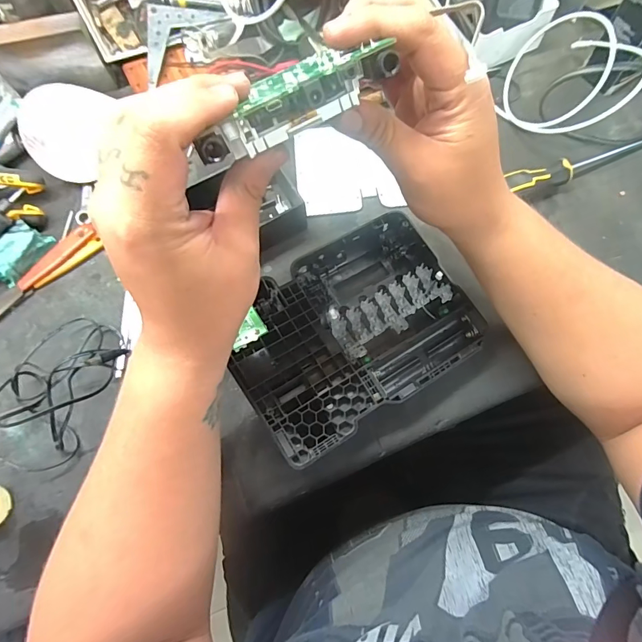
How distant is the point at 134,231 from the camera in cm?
18.7

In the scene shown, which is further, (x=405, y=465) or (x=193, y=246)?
(x=405, y=465)

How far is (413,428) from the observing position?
1.168 feet

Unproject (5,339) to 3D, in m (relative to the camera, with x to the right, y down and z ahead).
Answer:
(-0.296, 0.019, 0.405)

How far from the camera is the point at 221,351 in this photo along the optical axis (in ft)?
0.82

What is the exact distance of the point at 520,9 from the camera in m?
0.47

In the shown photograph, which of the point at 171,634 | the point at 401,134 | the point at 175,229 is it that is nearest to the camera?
the point at 175,229

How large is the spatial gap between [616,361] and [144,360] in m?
0.33

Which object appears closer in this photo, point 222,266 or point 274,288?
point 222,266

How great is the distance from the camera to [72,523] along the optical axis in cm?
26.5

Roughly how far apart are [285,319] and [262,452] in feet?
0.39

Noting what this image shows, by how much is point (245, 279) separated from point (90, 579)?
0.657ft

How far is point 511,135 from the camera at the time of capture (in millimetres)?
460

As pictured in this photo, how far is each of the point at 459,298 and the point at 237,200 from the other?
0.23m

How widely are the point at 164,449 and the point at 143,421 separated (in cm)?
2.1

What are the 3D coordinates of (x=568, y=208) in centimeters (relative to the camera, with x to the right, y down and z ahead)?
(27.2, -12.3, 42.2)

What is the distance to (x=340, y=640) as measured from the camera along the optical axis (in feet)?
0.85

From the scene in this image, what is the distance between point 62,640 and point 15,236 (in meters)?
0.35

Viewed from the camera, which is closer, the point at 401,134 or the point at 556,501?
the point at 401,134

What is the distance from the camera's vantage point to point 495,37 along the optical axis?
463mm

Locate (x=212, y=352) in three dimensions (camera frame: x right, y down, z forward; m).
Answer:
(-0.063, 0.019, 0.243)

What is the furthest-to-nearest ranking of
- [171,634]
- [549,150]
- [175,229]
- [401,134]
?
[549,150], [171,634], [401,134], [175,229]

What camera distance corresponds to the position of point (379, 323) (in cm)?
37.2
